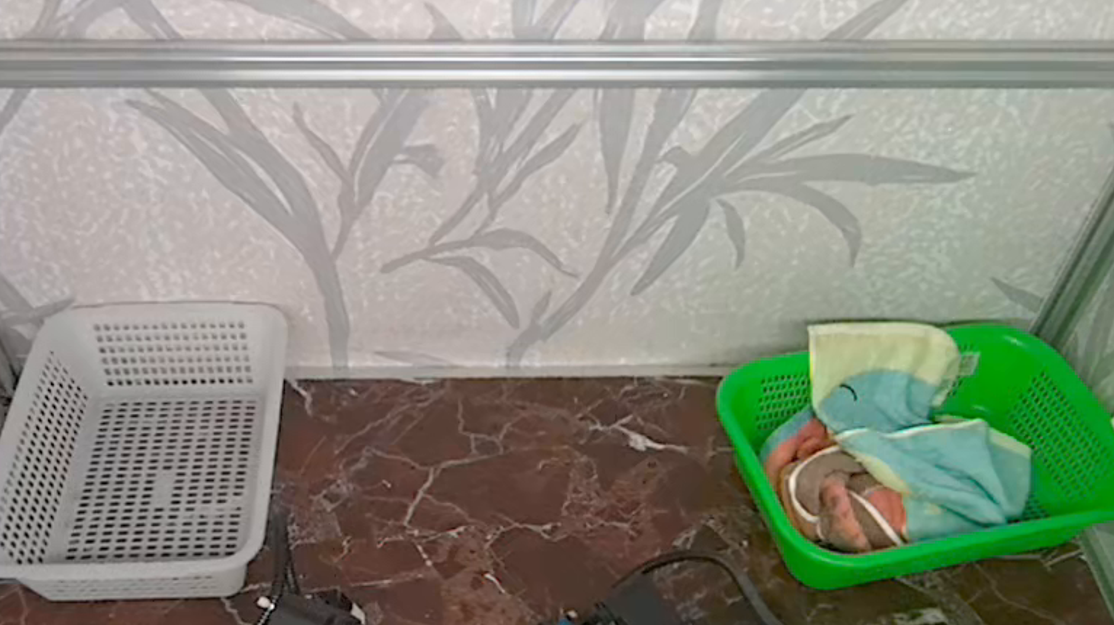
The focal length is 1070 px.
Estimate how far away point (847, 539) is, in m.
1.04
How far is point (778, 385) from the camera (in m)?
1.14
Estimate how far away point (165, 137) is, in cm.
104.3
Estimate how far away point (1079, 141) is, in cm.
105.7
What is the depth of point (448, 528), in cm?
110.7
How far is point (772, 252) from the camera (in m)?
1.17
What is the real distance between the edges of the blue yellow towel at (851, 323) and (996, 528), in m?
0.26
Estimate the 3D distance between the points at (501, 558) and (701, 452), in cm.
26.4
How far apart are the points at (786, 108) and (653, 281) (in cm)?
23.6
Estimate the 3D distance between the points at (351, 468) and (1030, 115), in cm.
76.5
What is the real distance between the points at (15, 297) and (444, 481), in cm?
52.2
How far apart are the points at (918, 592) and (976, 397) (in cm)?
26.3
